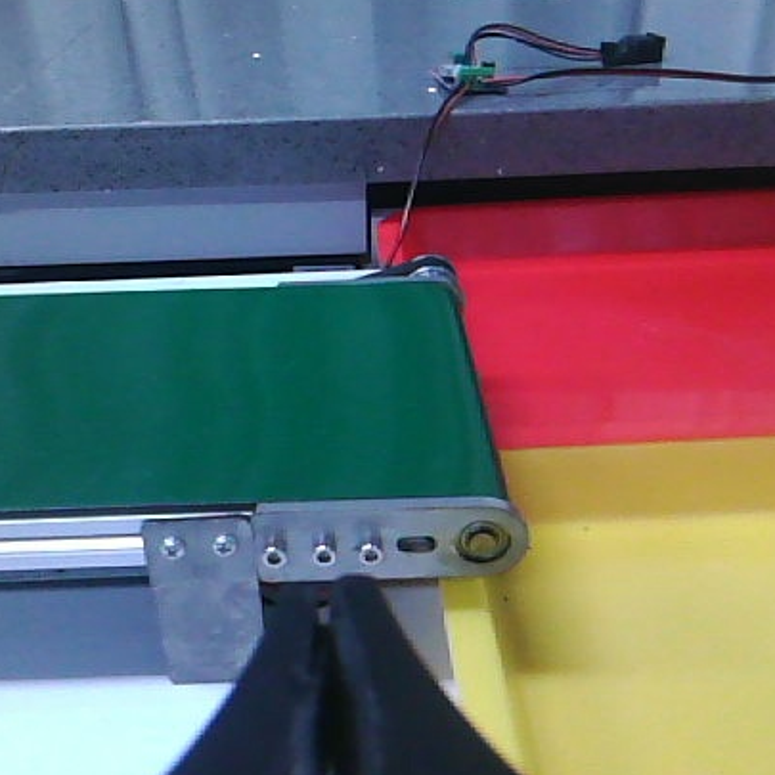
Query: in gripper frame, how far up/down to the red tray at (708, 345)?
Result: down: 2.9 in
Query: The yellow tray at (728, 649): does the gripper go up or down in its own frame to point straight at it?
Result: down
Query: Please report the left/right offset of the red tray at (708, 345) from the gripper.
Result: right: 7.9 in
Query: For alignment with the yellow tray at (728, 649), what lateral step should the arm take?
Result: right: 5.3 in
